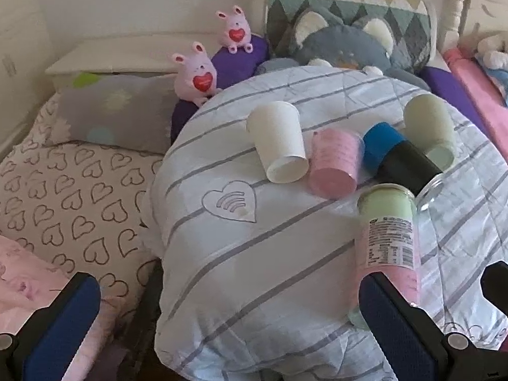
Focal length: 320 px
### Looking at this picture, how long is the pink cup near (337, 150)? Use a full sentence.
The true length of the pink cup near (337, 150), not its pixel size, is 84 mm.

